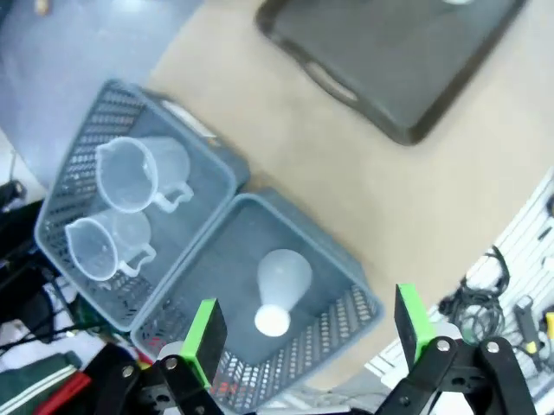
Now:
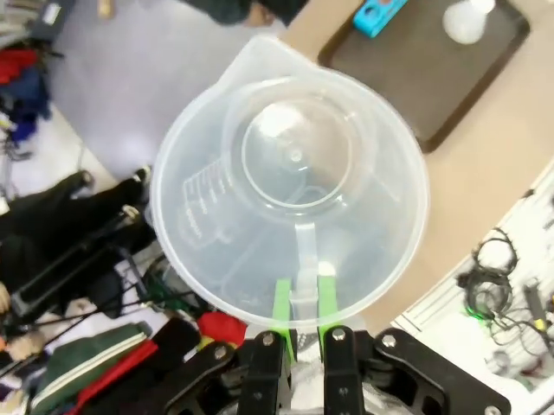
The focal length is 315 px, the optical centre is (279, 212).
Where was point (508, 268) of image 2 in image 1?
[498, 288]
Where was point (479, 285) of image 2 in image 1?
[466, 310]
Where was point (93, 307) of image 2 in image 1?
[27, 330]
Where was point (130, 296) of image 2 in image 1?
[63, 318]
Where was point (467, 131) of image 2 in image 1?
[460, 117]
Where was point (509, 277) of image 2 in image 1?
[499, 298]
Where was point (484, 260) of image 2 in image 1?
[471, 281]
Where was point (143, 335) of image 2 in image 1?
[72, 367]
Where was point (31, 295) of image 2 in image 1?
out of view
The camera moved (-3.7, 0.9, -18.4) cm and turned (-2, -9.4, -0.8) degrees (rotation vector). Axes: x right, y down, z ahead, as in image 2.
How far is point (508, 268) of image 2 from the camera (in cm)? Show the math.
Same point in image 1: (498, 288)
Lens distortion: too large to triangulate
Estimated depth ~ 67.4 cm
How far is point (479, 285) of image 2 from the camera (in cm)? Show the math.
Same point in image 1: (466, 310)
Lens distortion: too large to triangulate
Estimated depth ~ 69.7 cm
